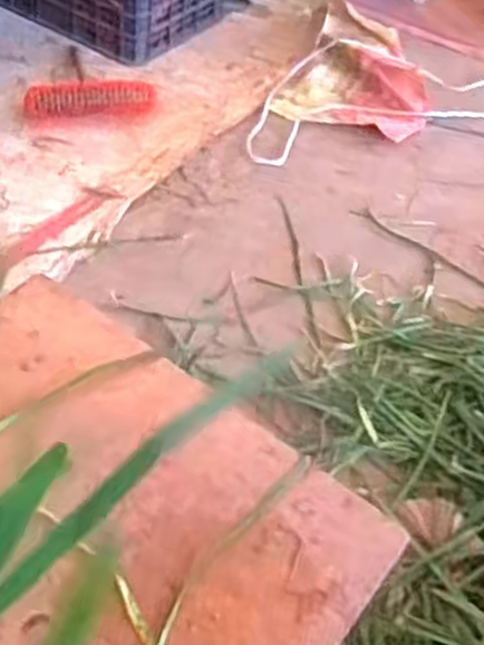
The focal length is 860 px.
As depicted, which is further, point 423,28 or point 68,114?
point 423,28

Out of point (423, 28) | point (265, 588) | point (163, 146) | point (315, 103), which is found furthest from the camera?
point (423, 28)

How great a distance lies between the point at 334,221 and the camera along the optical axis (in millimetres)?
1354

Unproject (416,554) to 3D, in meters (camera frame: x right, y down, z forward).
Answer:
(0.188, 0.246, 0.970)

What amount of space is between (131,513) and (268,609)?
11.5 cm

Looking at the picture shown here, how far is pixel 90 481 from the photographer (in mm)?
643

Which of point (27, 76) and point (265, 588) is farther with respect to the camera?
point (27, 76)

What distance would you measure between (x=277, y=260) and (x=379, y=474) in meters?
0.38

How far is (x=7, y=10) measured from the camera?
174.7cm

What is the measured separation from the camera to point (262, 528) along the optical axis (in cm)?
64.2

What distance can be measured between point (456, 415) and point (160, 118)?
0.71 metres

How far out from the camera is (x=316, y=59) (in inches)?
63.78

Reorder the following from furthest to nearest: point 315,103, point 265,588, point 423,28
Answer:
point 423,28 → point 315,103 → point 265,588

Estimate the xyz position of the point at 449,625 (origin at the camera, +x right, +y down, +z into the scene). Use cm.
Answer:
(21.1, 30.4, 92.3)

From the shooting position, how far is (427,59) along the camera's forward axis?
1.68 m

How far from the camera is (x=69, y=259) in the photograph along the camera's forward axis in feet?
4.03

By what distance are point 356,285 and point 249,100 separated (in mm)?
472

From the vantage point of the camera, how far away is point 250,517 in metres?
0.65

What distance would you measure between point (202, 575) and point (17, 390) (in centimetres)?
20.3

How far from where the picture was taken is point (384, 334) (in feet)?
3.93

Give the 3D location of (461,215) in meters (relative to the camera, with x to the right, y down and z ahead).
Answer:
(0.354, -0.173, 1.386)

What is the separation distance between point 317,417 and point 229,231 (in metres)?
0.36
